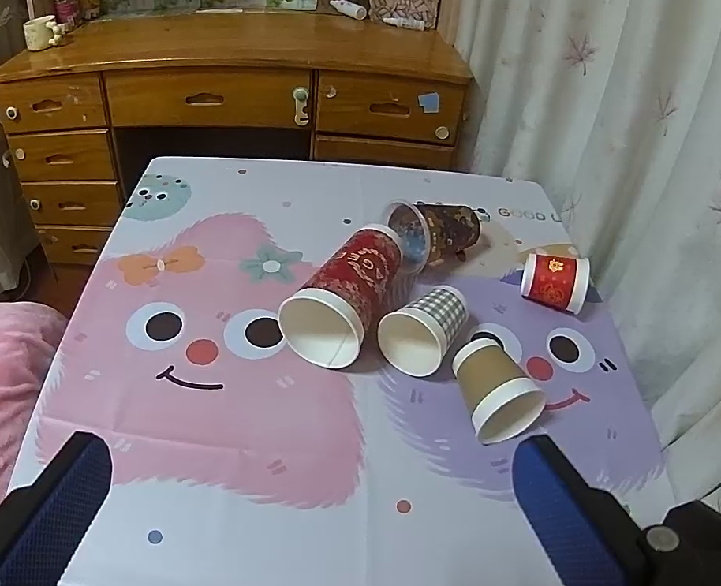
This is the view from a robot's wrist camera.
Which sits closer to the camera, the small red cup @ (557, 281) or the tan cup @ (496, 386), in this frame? the tan cup
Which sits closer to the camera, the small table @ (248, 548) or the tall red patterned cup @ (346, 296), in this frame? the small table
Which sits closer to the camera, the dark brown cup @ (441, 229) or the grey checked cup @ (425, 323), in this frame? the grey checked cup
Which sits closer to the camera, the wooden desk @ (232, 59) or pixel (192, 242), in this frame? pixel (192, 242)
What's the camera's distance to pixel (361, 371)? around 57.3 centimeters
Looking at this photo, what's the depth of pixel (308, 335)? around 57.0 centimeters
